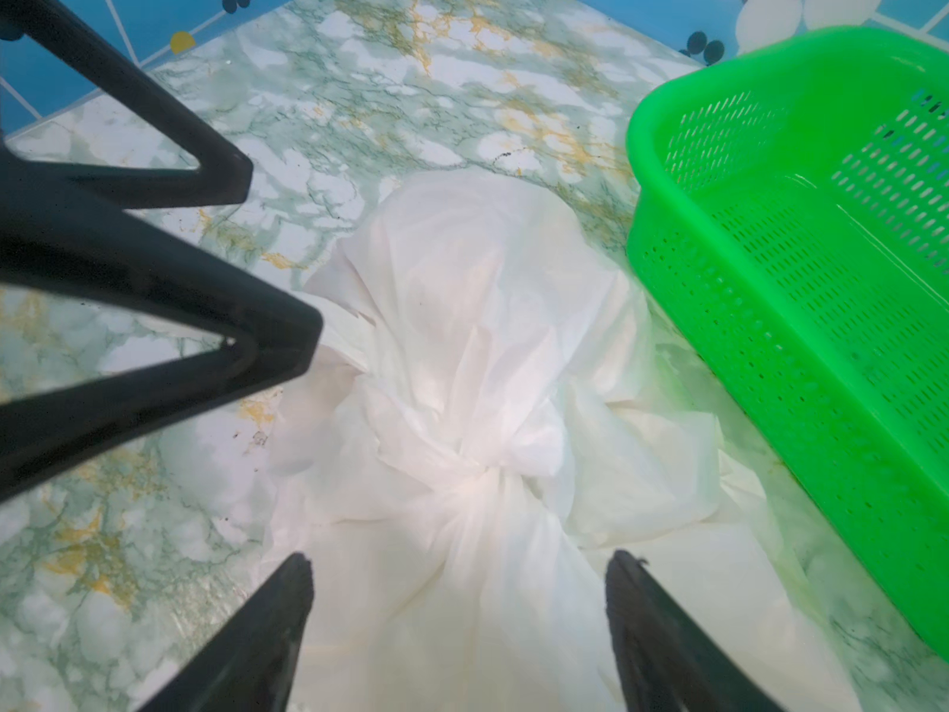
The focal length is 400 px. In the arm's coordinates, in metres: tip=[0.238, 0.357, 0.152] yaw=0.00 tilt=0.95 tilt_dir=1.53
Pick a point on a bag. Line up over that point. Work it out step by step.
Bag: pixel (482, 448)
Going straight down, the gripper lands at: (448, 570)
Error right in the picture ≈ 0.010 m
Error up in the picture ≈ 0.031 m
Picture right, in the arm's axes = (cos(yaw), sin(yaw)) = (cos(0.00), sin(0.00)) = (1.000, 0.000)
Picture up, in the arm's axes = (-sin(yaw), cos(yaw)) = (0.000, 1.000)
Move = error right × picture right + error up × picture up = 0.010 × (1.000, 0.000) + 0.031 × (0.000, 1.000) = (0.010, 0.031) m
Goal = tip + move = (0.238, 0.357) + (0.010, 0.031) = (0.248, 0.388) m
Distance to move = √(0.010² + 0.031²) = 0.033 m
Lined up already (within 0.02 m)? 0.033 ≥ 0.02, so no
